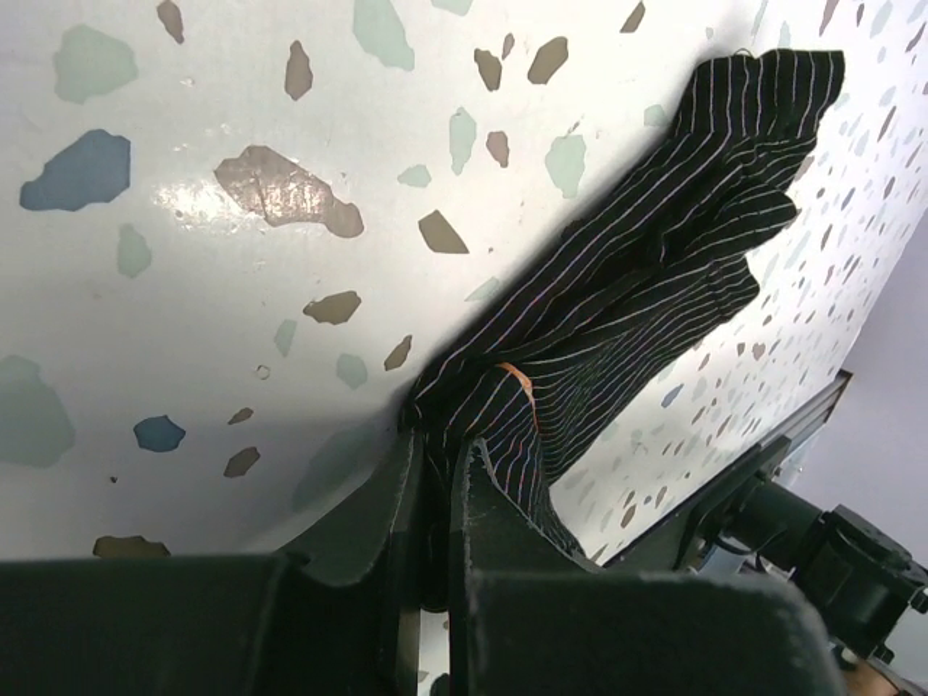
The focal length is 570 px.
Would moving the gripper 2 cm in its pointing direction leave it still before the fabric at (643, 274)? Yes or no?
Yes.

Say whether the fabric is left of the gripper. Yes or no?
No.

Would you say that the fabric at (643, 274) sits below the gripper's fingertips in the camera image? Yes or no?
No.

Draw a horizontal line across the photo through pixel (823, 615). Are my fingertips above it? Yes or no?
Yes.

